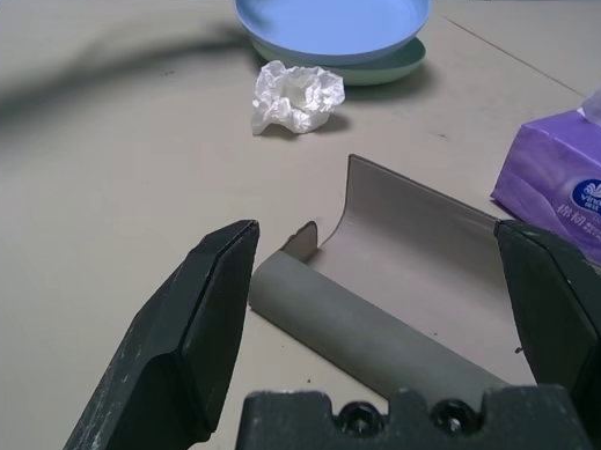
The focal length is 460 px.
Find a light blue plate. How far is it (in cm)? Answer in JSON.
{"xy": [337, 7], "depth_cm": 50.5}
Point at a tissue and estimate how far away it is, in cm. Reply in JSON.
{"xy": [295, 98], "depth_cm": 37.1}
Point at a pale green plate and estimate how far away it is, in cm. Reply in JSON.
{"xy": [386, 69], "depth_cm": 43.5}
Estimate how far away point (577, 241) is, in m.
0.275
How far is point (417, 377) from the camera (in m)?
0.178
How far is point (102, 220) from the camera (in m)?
0.260
